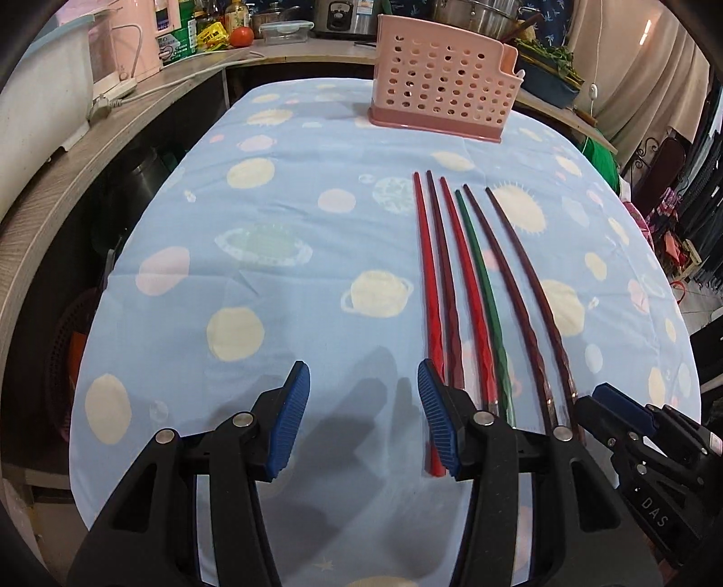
- depth of the table located at (x=271, y=225) (metres): 0.19
- depth of the spot at pixel (x=291, y=77) (metres): 0.46
- depth of the spot at pixel (x=384, y=395) (metres): 0.14
- depth of the spot at pixel (x=301, y=501) (metres): 0.10
- depth of the spot at pixel (x=356, y=505) (metres): 0.11
